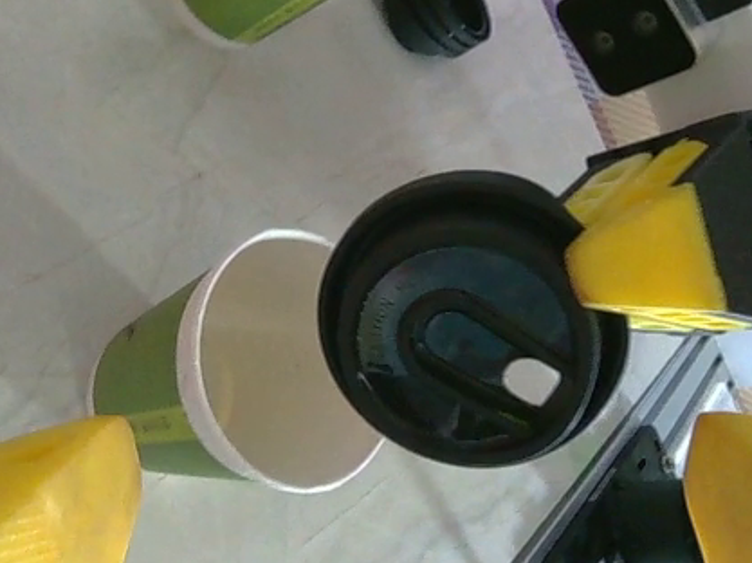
Q1. From the camera's view, does putting your hand on the left side of the cup and pushing move the cup toward the lid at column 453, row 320?
A1. Yes

Q2. If you cut the photo vertically between the cup and the lid, would the lid be on the right-hand piece?
A2. Yes

